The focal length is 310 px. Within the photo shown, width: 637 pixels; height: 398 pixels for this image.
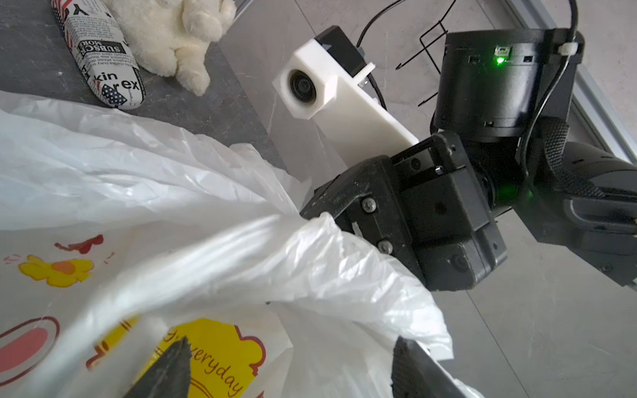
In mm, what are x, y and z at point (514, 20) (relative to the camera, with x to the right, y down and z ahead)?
(312, -270, 515)

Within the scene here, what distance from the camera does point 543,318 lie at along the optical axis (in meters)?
0.614

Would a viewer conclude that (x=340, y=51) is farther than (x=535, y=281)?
No

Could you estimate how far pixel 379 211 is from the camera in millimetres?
162

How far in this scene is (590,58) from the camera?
499 mm

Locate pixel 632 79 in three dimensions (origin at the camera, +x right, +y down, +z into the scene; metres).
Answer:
(0.458, -0.166, 0.490)

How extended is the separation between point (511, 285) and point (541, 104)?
0.516 m

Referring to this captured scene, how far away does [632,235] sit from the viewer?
0.198 m

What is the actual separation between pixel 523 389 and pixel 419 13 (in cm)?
70.5

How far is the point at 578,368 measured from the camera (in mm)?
616

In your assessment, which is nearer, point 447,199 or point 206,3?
point 447,199

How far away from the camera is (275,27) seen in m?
0.648

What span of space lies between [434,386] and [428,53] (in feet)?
1.948

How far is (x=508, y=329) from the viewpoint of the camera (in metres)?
0.640

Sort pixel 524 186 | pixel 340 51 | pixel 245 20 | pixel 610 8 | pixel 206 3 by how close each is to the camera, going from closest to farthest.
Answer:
1. pixel 340 51
2. pixel 524 186
3. pixel 206 3
4. pixel 610 8
5. pixel 245 20

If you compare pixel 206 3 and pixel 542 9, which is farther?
pixel 542 9

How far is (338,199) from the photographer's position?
0.535ft

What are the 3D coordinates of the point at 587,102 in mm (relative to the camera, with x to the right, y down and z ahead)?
(403, -137, 498)

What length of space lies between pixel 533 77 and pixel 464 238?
0.382 ft

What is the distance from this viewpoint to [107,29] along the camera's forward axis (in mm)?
352

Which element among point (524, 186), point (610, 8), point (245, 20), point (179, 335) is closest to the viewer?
point (179, 335)

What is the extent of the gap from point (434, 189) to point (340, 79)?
75 millimetres
